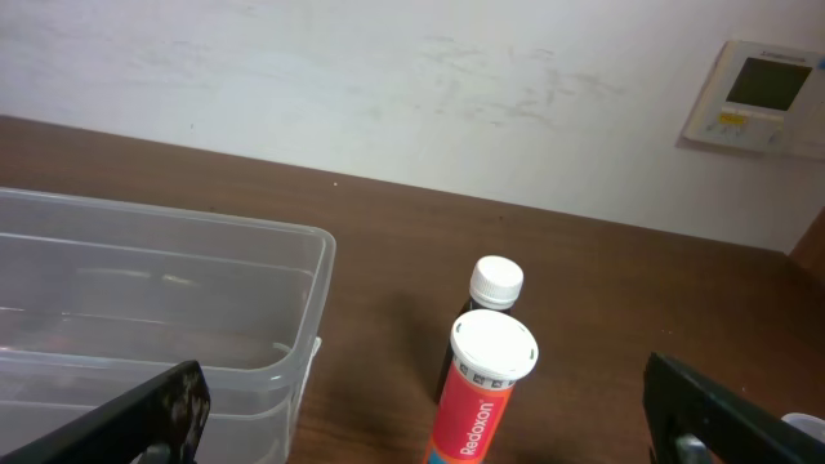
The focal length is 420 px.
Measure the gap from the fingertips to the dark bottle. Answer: I estimate 159mm.
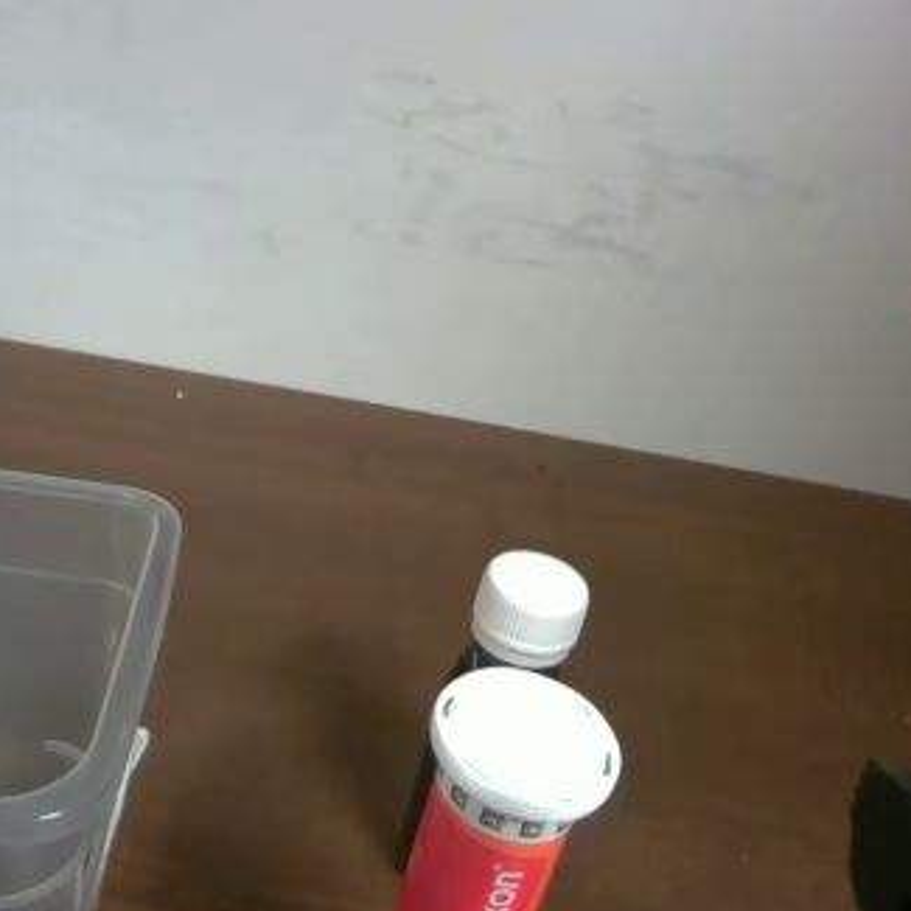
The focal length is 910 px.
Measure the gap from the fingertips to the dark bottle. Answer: I estimate 158mm.
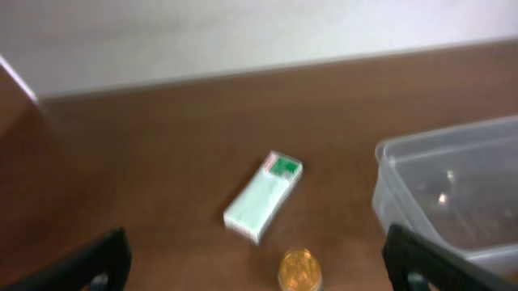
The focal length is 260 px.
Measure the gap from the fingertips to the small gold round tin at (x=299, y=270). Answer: I estimate 177mm.
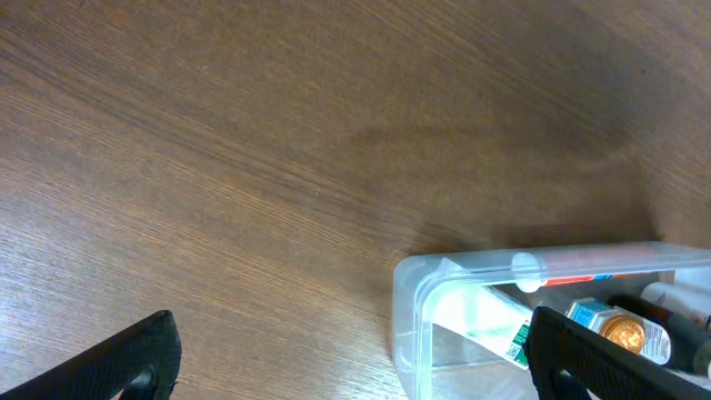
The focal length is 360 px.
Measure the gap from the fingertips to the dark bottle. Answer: I estimate 375mm.
